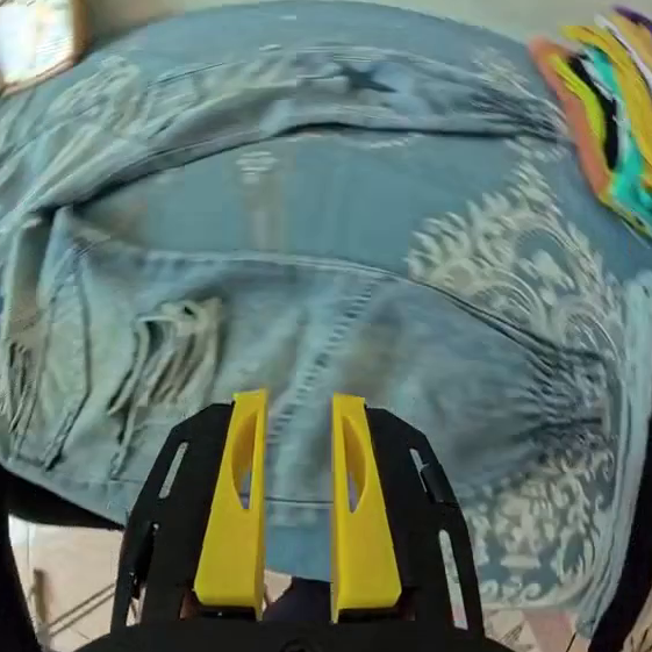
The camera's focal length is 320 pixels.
Q1. Depth check: is pixel (439, 271) in front of pixel (97, 166) from the camera's point of view? Reply YES or NO.
A1. YES

Q2. Depth check: is pixel (271, 322) in front of pixel (114, 137) from the camera's point of view? Reply YES or NO.
A2. YES

Q3. the depth at pixel (563, 427)?
A3. Pixel (563, 427) appears at a camera distance of 28.4 cm.

Q4. Give the depth of pixel (474, 284) relative to the camera.
A4. In camera coordinates, pixel (474, 284) has a depth of 33.8 cm.

Q5. What's the range from the camera to pixel (257, 326)?
A5. Pixel (257, 326) has a depth from the camera of 31.1 cm.

Q6. how far pixel (97, 166) from pixel (271, 322)
A6. Between pixel (97, 166) and pixel (271, 322), the distance is 39.6 cm.

Q7. Determine the distance from pixel (563, 427) to pixel (474, 284).
A7. The estimated distance from pixel (474, 284) to pixel (563, 427) is 17.9 cm.

